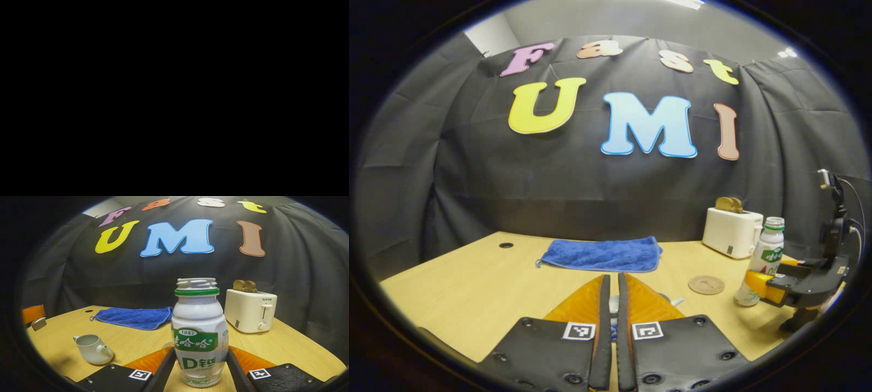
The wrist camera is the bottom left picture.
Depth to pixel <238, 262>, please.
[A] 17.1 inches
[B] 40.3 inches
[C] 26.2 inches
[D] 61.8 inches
[A] 17.1 inches
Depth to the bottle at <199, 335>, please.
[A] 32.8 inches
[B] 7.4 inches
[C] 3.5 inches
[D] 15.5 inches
[C] 3.5 inches
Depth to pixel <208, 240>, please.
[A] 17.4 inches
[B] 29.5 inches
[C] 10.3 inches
[A] 17.4 inches
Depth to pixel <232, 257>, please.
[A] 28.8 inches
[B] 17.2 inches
[B] 17.2 inches
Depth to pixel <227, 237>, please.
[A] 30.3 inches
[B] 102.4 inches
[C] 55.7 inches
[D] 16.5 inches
[D] 16.5 inches
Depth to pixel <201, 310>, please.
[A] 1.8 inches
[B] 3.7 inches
[B] 3.7 inches
